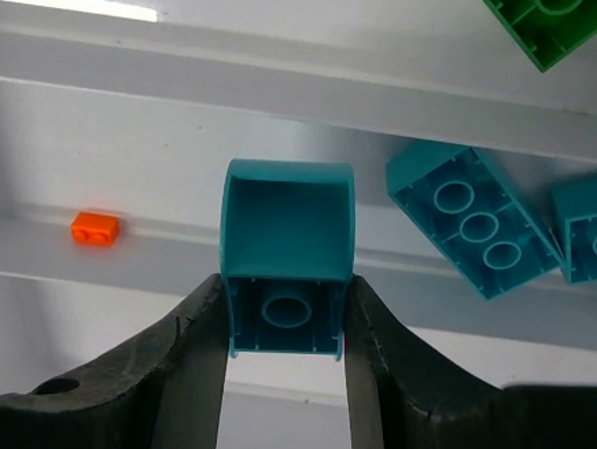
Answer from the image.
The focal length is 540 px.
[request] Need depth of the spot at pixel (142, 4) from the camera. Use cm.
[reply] It's roughly 17 cm from the lens.
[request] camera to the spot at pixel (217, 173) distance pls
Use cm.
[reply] About 20 cm.
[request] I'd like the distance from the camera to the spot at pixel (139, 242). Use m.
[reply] 0.22 m, roughly.
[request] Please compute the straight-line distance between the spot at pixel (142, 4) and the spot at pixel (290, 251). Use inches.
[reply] It's about 4 in.
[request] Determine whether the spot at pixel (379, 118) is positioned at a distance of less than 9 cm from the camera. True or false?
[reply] false
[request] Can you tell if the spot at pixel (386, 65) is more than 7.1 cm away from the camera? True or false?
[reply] true
